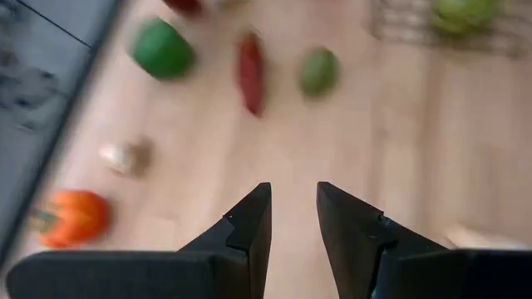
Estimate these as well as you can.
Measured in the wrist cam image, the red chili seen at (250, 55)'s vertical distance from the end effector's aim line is 5 cm up.
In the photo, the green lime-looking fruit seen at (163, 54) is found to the left of the gripper.
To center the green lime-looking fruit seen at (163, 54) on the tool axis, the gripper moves 16 cm left and 6 cm up.
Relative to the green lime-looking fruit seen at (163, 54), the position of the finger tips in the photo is lower.
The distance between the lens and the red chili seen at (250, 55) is 37 cm.
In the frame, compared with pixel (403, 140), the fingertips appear lower.
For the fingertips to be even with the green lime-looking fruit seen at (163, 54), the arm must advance 32 cm.
